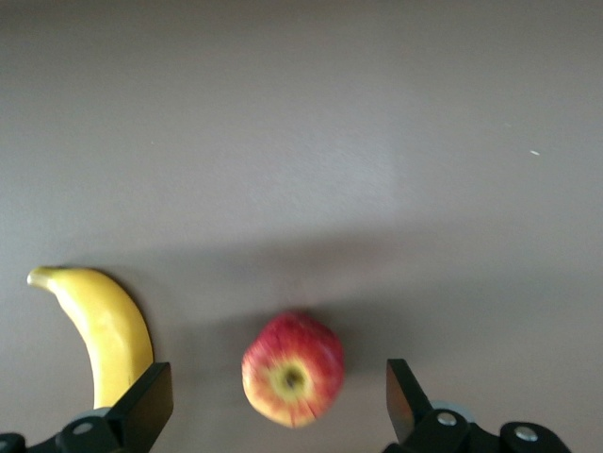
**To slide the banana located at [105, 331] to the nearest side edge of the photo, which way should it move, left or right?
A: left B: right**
A

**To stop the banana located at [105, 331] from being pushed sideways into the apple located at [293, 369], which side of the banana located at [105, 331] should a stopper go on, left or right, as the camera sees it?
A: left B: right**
B

